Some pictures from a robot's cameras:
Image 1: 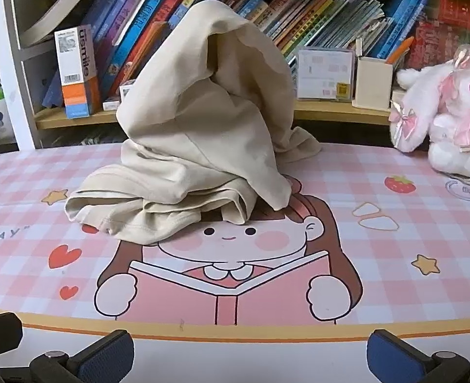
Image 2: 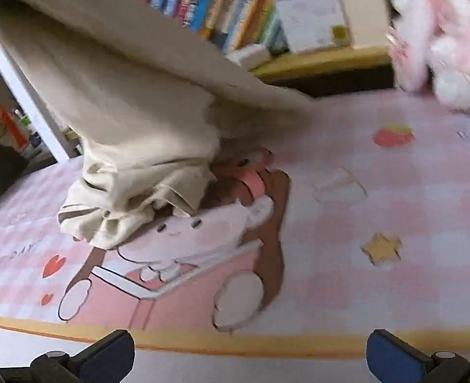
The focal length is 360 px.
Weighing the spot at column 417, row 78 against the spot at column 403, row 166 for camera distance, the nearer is the spot at column 403, row 166.
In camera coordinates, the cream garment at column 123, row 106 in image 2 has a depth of 28 centimeters.
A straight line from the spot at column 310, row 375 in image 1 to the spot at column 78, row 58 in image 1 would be 51 centimeters long.
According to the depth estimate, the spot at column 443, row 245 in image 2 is 20 centimeters from the camera.
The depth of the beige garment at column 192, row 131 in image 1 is 33 centimeters.
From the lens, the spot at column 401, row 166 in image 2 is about 27 centimeters away.
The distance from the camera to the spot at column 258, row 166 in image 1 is 32 centimeters.
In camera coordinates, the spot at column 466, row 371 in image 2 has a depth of 7 centimeters.
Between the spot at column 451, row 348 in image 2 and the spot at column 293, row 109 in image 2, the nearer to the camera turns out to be the spot at column 451, row 348 in image 2.
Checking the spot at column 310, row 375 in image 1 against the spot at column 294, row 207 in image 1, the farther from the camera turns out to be the spot at column 294, row 207 in image 1.
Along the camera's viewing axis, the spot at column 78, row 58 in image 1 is 49 centimeters out.
